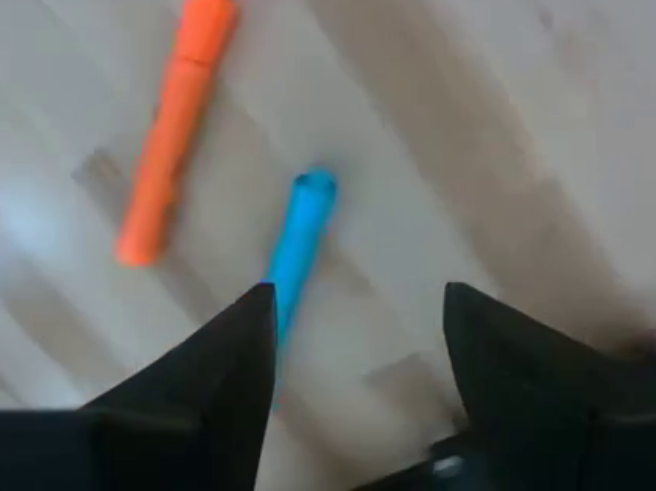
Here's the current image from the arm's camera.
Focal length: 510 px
Prompt: Counting pixel columns from the left edge, does the blue marker at (315, 186) sit in a lower-numbered column than the orange marker at (204, 25)? Answer in JSON.
Response: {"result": "no"}

Prompt: If this shot were printed on clear film and looked at from the front, would the orange marker at (204, 25) appear on the right or left of the blue marker at (315, 186)? Answer in JSON.
Response: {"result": "left"}

Prompt: If the robot collected items in top-down order as shown in the photo, which of the orange marker at (204, 25) or the blue marker at (315, 186) would be collected earlier? Answer in JSON.
Response: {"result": "the orange marker"}

